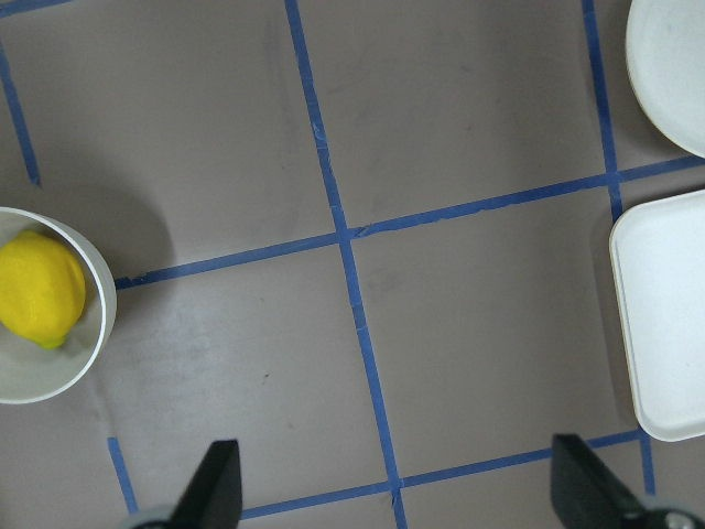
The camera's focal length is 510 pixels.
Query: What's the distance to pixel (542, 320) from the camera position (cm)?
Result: 45.5 centimeters
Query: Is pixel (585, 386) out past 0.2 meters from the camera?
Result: yep
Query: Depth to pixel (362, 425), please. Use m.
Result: 0.468 meters
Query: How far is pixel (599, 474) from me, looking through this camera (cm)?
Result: 12.2 centimeters
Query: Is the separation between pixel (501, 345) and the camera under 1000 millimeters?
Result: yep
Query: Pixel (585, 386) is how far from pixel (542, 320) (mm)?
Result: 76 millimeters
